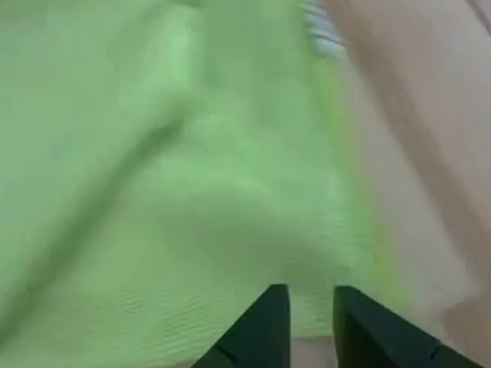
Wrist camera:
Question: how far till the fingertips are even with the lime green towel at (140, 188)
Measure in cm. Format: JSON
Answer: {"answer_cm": 6.2}

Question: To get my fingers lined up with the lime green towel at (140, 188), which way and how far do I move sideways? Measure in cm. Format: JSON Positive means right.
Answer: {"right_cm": -5.9}

